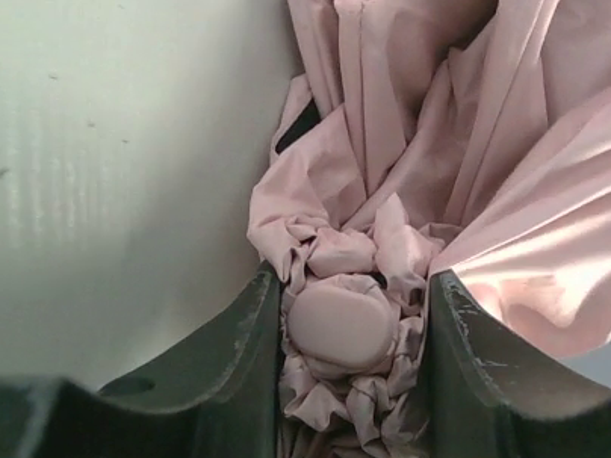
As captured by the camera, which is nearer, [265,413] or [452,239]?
[265,413]

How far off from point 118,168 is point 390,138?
8.1 cm

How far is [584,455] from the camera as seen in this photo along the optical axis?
0.044m

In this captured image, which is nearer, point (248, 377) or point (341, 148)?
point (248, 377)

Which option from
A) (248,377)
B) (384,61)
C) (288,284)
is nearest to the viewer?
(248,377)

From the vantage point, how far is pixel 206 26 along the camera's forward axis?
0.139m

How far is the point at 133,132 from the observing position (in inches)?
4.75

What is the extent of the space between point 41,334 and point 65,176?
0.028m

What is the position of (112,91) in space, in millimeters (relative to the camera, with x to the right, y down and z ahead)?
(-36, -26, 115)

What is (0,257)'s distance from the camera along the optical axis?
0.097 meters

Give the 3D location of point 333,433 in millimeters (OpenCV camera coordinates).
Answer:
(6, 43, 128)

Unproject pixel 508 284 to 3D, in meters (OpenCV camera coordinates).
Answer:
(0.054, 0.015, 0.152)

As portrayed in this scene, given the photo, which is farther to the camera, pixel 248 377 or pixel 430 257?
pixel 430 257

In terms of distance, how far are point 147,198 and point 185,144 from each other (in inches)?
0.67

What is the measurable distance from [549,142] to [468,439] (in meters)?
0.101

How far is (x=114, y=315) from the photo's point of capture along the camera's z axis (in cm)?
12.0

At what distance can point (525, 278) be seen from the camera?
5.91 inches

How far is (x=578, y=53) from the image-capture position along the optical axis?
0.162 meters

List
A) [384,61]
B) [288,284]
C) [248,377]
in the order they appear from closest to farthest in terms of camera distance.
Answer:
[248,377] → [288,284] → [384,61]

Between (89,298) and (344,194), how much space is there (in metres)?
0.072

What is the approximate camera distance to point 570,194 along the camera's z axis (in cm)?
14.3

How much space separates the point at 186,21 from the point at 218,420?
94mm

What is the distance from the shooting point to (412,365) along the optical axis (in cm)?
12.4
